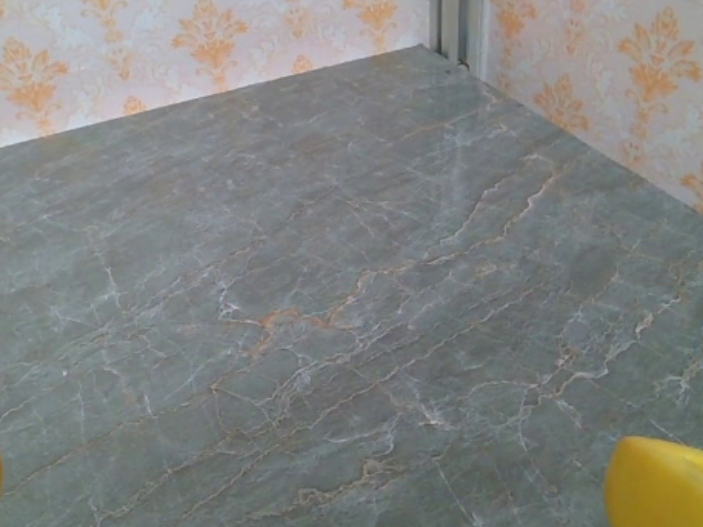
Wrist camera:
Give an estimate of the distance between point <462, 214> and point <36, 251>. I need it in centimeters.

22.5

What depth does the camera see point <691, 303> at in centimeters?

24.8

Relative to the camera, is point <462, 214> farther off than point <597, 46>? Write 1 for yes and 0 for no.

0

